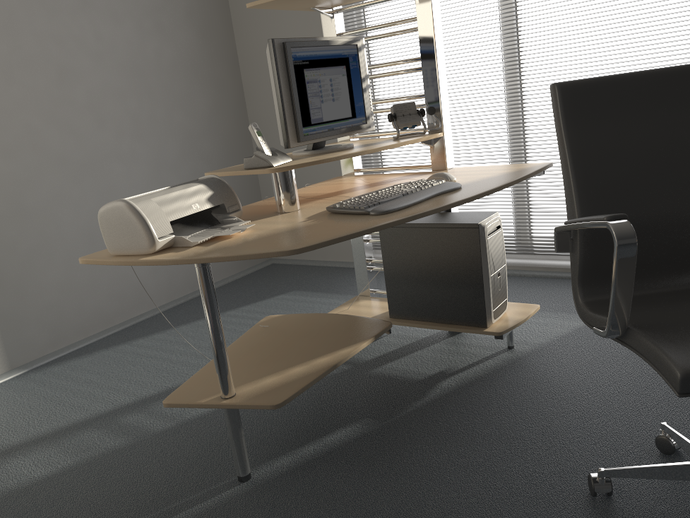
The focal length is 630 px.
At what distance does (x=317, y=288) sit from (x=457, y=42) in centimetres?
160

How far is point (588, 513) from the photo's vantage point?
5.17ft

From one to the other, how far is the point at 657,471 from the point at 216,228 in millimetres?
1386

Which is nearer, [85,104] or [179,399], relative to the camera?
[179,399]

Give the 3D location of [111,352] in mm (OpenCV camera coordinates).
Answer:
(-1181, 475, 3157)

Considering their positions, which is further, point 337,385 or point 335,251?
point 335,251

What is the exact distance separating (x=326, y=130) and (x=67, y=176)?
1.62 meters

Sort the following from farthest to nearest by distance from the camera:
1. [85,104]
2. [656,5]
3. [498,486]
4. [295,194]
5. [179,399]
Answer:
[85,104] → [656,5] → [295,194] → [179,399] → [498,486]

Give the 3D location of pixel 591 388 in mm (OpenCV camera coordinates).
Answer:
(853, 447, 2175)

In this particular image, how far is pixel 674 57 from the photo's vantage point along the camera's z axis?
295 centimetres

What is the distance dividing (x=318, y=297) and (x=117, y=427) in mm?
1467

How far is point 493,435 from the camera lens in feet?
6.47

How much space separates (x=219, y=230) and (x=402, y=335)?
122 centimetres

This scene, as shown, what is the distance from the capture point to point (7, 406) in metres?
2.68

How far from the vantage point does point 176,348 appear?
309 centimetres

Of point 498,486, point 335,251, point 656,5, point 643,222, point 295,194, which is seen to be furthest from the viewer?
point 335,251

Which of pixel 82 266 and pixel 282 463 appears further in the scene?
pixel 82 266

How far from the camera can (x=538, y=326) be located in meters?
2.75

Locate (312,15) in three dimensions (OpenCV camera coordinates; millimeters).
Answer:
(-196, -1472, 3778)

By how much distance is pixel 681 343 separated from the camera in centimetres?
120

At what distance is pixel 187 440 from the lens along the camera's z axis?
220 centimetres

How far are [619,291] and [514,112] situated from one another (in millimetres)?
2249

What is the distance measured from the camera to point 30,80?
305 cm
